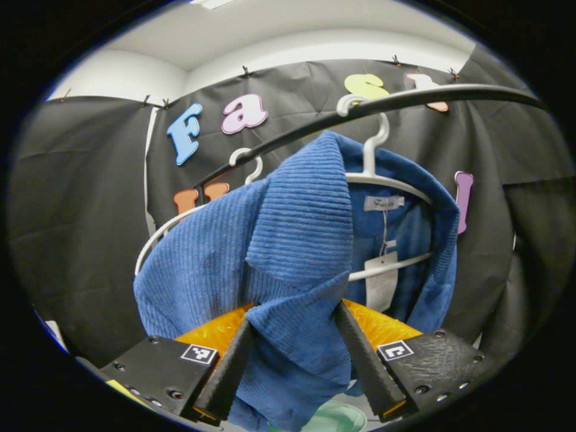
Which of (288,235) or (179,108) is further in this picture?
(179,108)

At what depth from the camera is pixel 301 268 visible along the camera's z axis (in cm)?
9.7

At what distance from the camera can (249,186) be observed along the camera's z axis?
0.375 feet

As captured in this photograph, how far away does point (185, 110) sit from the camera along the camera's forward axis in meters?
0.745

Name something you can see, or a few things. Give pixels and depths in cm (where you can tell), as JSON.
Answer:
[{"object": "blue corduroy shirt", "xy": [296, 240], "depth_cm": 9.9}, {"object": "black rail", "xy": [451, 92]}, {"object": "white hanger", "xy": [369, 157]}]

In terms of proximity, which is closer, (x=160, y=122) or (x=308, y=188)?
(x=308, y=188)

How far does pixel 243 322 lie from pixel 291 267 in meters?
0.047

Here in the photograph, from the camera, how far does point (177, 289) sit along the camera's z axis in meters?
0.103

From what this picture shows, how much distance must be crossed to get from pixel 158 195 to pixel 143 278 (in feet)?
2.948

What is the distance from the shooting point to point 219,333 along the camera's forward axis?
0.077m

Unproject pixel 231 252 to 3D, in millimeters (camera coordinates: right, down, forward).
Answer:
(-33, 24, 106)

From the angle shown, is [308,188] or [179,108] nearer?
[308,188]

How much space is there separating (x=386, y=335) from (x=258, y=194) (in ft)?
0.366

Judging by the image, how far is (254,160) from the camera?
0.688 meters

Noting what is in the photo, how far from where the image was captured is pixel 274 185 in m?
0.107

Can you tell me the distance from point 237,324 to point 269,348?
3.7cm

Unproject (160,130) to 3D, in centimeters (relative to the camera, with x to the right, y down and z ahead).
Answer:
(-69.5, -53.2, 77.7)

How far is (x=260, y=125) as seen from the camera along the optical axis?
67.5 cm
